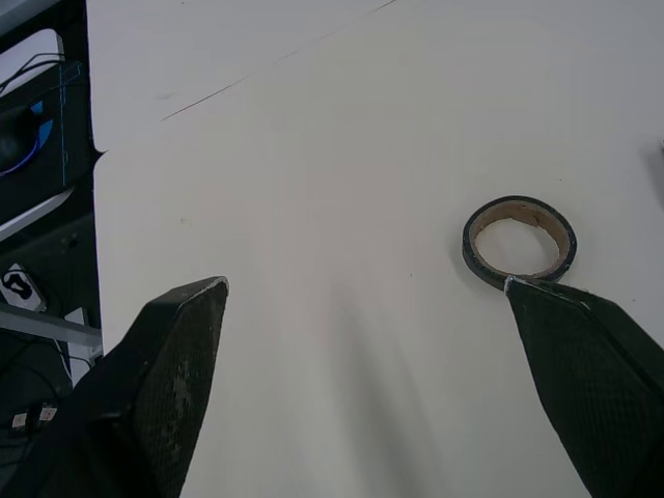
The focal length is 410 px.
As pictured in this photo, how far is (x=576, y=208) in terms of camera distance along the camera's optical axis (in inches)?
6.99

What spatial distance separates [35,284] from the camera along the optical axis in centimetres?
110.1

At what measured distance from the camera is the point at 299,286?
205 mm

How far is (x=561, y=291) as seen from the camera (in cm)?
8.3

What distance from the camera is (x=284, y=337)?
0.647 feet

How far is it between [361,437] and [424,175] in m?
0.127

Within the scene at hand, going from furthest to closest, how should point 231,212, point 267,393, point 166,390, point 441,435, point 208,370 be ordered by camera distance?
point 231,212 → point 267,393 → point 441,435 → point 208,370 → point 166,390

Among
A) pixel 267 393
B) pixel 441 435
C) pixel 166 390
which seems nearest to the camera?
pixel 166 390

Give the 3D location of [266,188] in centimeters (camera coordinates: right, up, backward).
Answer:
(-4.0, 3.6, -23.7)

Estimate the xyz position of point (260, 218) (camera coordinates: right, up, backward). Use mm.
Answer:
(-42, 18, -229)

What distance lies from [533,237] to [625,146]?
0.194 feet

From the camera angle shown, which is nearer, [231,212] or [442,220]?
[442,220]

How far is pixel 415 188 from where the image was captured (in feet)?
0.676

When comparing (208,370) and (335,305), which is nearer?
(208,370)

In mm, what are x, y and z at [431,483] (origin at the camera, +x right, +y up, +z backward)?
(37, -89, -154)

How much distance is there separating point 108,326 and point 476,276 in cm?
20.5

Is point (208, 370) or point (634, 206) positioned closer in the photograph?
point (208, 370)

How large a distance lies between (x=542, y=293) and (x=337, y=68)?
21.8 cm

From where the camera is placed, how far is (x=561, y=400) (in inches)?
3.09

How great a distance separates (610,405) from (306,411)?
5.41 inches

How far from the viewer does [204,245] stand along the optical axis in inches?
9.23

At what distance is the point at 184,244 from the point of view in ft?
0.788

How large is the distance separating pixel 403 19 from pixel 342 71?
52mm
